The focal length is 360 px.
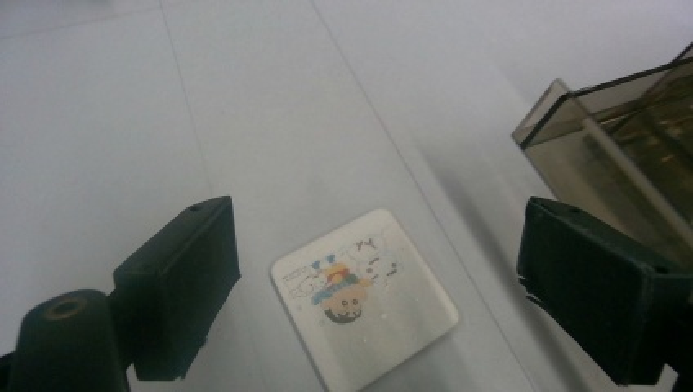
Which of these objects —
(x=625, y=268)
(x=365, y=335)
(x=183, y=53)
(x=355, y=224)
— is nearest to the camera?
(x=625, y=268)

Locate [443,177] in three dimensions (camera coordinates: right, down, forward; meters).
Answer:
(0.047, -0.009, 0.172)

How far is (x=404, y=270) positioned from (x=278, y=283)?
0.170 ft

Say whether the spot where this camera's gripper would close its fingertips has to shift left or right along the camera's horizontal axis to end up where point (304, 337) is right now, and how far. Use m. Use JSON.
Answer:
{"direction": "left", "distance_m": 0.024}

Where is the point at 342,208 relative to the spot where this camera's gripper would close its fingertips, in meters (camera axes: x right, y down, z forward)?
(-0.010, -0.001, 0.050)

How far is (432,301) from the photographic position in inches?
5.62

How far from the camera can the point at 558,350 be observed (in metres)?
0.14

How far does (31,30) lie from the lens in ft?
0.67

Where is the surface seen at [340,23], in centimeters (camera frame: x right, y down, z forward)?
(-0.3, -10.7, 22.1)

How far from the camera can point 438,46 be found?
0.21 meters

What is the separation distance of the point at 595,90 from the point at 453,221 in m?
0.07

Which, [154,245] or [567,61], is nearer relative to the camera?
[154,245]

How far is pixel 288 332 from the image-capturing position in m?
0.14

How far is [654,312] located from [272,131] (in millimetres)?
159

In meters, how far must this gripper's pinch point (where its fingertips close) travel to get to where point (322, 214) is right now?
0.05

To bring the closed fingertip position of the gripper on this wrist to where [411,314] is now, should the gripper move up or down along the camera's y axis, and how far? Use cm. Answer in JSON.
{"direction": "down", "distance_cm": 4.0}

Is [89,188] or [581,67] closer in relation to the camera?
[89,188]

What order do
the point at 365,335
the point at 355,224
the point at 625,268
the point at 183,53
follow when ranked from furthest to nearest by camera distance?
1. the point at 183,53
2. the point at 355,224
3. the point at 365,335
4. the point at 625,268

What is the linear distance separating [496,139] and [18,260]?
22.3cm

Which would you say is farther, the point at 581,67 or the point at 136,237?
the point at 581,67

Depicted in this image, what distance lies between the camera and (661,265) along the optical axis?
0.206ft

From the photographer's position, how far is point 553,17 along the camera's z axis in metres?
0.23

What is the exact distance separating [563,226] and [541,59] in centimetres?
17.6

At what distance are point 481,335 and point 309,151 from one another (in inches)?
4.38

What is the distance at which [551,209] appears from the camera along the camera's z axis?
86 mm

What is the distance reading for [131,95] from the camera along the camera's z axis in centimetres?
18.8

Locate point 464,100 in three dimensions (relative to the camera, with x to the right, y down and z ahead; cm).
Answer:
(6.6, -5.3, 19.6)
